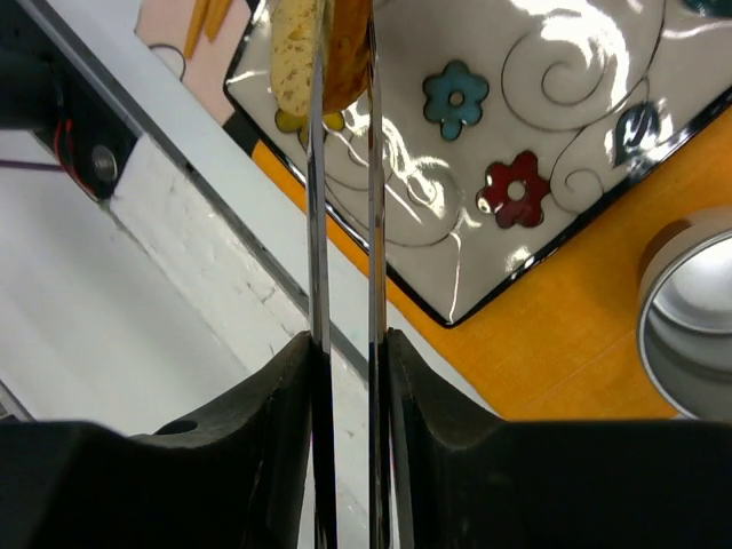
end effector lateral offset to the floral tray at [530, 109] ... Right by 84 mm.
L/R of the bread at [288, 28] w.r.t. gripper ... Left.
the floral tray at [530, 109] distance from viewpoint ... 216 mm.
